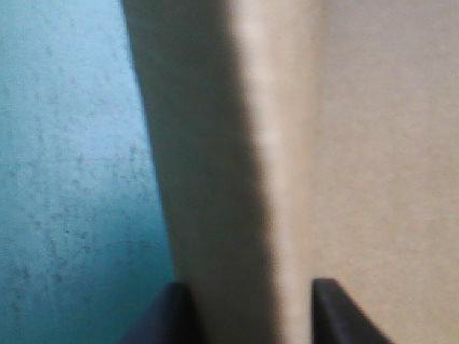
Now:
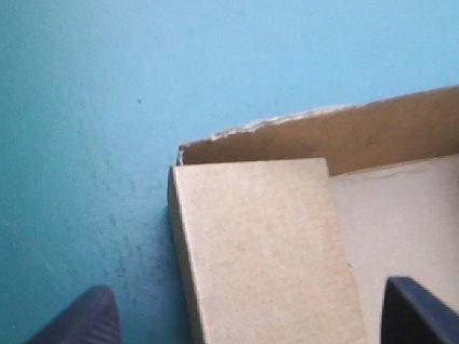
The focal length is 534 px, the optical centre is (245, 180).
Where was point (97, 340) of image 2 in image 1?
on the gripper
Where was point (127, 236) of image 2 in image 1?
[60, 65]
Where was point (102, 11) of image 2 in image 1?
out of view
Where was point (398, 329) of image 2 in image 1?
on the gripper
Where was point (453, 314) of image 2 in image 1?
on the gripper
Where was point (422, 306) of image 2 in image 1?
on the gripper
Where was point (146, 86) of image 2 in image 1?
out of view
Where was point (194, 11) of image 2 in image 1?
out of view
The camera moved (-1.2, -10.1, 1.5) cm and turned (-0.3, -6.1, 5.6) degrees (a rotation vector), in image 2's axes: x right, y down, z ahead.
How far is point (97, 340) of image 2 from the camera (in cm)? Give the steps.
Same point in image 1: it moves with the camera, so can't triangulate
Estimated depth ≈ 10.3 cm
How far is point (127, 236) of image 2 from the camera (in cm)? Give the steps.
Same point in image 1: (60, 65)
Lens distortion: small
Corrected for the turn = (60, 65) rotated by (0.3, 6.1, -5.6) degrees = (111, 81)
Parallax in y = 81 - 236 = -155 px
Pixels from centre = 81 - 180 = -99 px
Depth = (focal length * move down - pixels from centre * move ahead) / parallax = (534 * (-10.1) - (-99) * 1.5) / (-155) = (-5393.4 - (-148.5)) / (-155) = -5244.9 / (-155) = 33.8 cm
